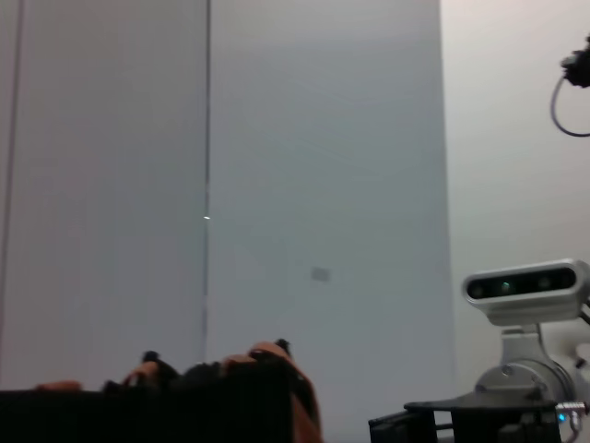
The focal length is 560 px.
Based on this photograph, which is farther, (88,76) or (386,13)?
(386,13)

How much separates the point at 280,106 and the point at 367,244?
27.4 cm

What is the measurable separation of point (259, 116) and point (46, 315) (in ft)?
1.591

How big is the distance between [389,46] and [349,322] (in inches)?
17.70

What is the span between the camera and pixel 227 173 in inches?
37.46

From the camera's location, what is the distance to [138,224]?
78.1cm

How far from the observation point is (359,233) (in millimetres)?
895

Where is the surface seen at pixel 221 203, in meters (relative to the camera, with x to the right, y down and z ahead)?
(-0.113, -0.034, 0.948)

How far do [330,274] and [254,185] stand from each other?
7.73 inches

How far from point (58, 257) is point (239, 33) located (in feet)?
1.727

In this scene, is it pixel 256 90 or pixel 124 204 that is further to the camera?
pixel 256 90

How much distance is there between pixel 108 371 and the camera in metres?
0.720

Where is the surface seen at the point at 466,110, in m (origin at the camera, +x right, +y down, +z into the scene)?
(0.277, -0.177, 0.879)

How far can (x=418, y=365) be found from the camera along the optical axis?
33.66 inches

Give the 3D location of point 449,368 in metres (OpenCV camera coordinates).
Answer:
(0.240, 0.216, 0.845)

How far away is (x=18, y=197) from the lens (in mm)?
587

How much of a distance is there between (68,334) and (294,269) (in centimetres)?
37.3

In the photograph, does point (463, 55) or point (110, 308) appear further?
point (463, 55)

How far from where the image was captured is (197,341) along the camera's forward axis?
36.38 inches

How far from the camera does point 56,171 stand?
64.0cm

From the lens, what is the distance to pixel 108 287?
0.720 meters
